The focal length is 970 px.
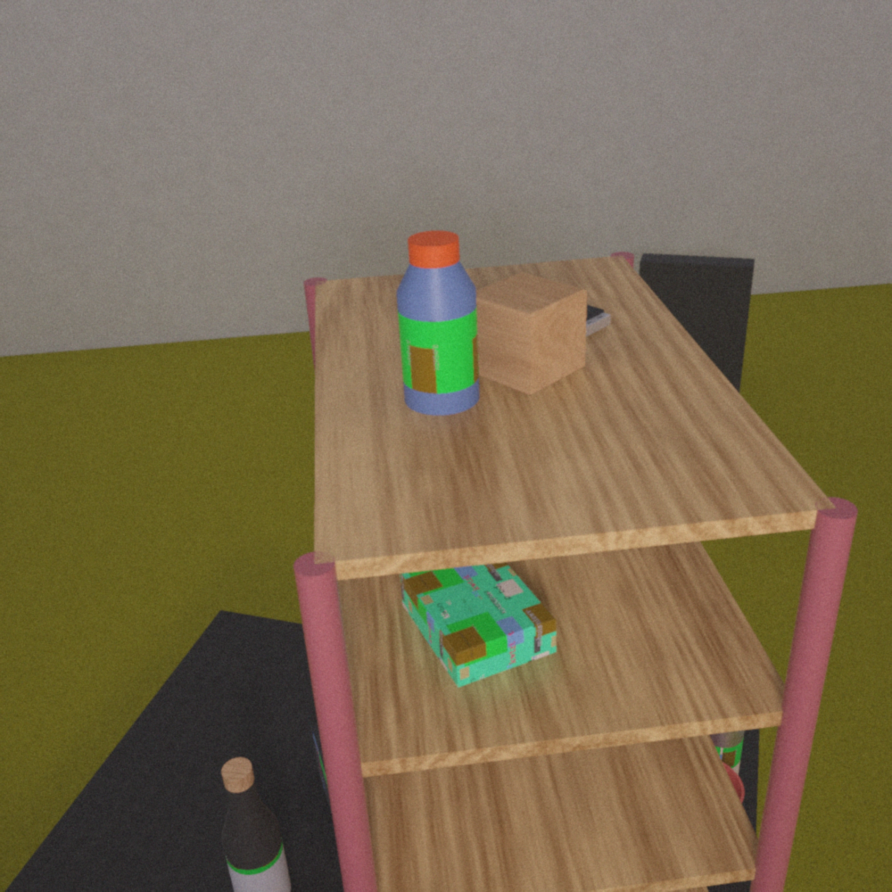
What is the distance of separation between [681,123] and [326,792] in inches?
133.01

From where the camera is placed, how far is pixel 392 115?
148.83 inches

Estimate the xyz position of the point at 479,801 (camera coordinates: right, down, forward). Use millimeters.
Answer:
(24, 251, 686)

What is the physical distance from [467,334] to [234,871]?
2.347 feet

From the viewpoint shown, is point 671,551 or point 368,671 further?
point 671,551

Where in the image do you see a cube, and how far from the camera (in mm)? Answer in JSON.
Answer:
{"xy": [530, 332], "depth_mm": 592}

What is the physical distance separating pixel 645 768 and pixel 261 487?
2.500m

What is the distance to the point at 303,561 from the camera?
18.65 inches

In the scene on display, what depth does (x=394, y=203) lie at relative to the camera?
3951 millimetres

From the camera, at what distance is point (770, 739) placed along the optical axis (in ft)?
6.884

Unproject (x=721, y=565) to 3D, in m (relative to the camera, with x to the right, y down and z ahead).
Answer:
(0.746, 0.323, 2.634)

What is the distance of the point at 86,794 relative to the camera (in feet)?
4.103

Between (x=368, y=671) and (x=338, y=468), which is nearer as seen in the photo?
(x=338, y=468)

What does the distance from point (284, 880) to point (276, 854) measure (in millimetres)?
47

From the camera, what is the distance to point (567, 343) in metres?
0.624

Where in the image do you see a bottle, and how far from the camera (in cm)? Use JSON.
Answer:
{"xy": [438, 327], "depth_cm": 56.9}

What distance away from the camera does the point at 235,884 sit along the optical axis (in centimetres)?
103.1

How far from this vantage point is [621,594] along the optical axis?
658 mm

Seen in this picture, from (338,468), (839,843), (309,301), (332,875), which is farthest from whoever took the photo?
(839,843)
